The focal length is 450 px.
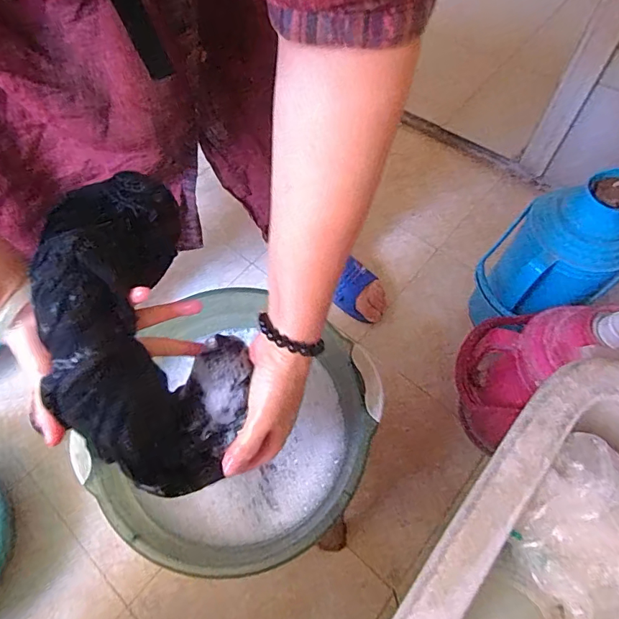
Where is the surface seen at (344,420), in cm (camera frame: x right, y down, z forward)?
(4.0, 13.3, 56.5)

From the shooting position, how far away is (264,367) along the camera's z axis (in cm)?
36.9

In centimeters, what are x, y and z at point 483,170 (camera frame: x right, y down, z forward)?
(43.1, -35.2, 115.1)

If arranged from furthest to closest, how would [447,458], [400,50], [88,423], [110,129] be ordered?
1. [447,458]
2. [110,129]
3. [88,423]
4. [400,50]

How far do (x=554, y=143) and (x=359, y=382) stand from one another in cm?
82.4

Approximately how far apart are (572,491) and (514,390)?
31.2cm

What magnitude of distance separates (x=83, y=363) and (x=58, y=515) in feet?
2.147

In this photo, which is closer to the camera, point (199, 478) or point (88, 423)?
point (88, 423)

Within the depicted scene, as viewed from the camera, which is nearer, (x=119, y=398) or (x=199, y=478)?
(x=119, y=398)

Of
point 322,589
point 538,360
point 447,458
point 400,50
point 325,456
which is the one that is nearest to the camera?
point 400,50

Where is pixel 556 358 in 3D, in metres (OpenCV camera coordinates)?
(0.304, 0.058, 0.590)

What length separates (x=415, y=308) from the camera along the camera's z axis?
977 mm

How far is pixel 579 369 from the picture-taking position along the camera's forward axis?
397mm

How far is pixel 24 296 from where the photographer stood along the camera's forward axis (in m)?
0.354

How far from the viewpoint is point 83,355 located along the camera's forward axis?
0.313 meters

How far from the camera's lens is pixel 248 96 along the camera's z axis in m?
0.554

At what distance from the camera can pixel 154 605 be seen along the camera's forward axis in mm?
738

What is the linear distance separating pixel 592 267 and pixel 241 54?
1.881ft

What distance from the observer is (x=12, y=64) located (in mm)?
398

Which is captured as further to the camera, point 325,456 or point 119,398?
point 325,456

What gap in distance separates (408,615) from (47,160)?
0.590m

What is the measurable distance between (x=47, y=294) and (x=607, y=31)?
995 mm

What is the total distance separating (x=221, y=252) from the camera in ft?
3.412
